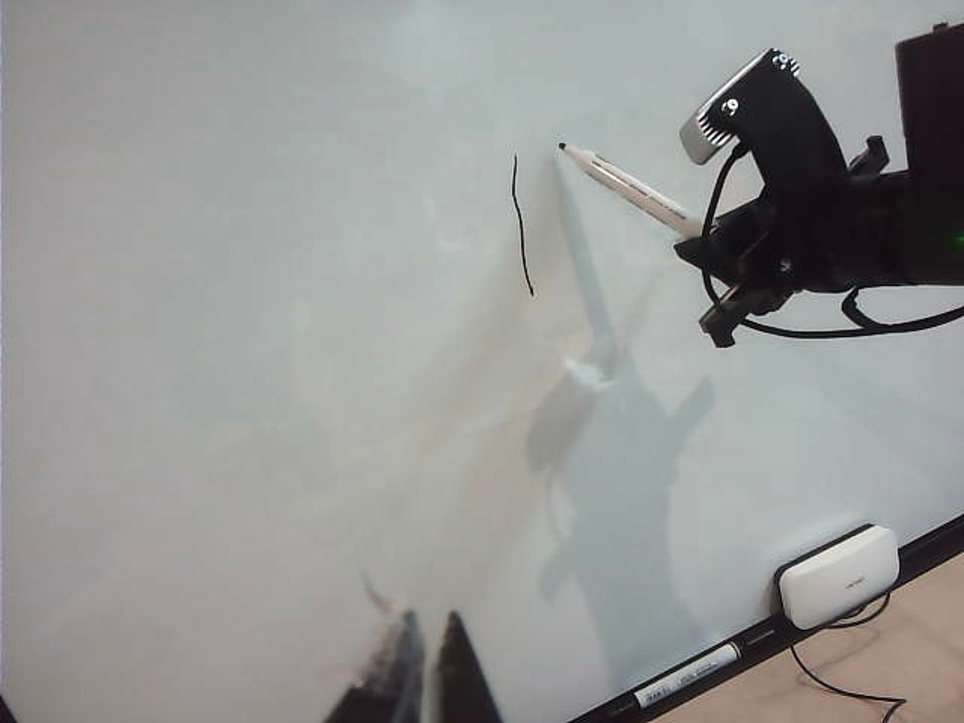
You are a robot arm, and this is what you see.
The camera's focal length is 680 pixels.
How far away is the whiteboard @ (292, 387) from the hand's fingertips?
40.8 centimeters.
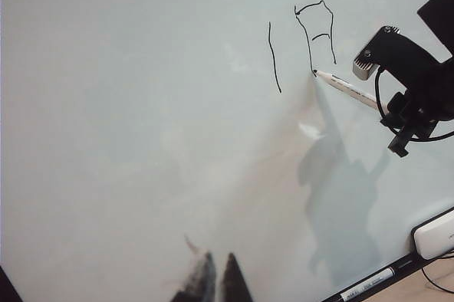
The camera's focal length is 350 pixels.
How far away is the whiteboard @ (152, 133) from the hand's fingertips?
40.7 centimeters.
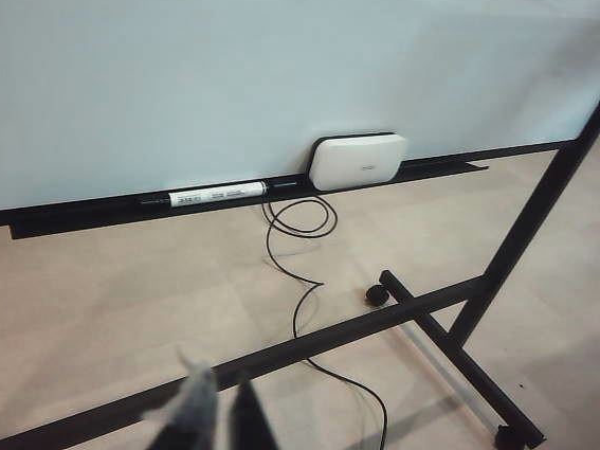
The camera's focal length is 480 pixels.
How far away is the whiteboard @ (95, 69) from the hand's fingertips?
34.1 centimeters.
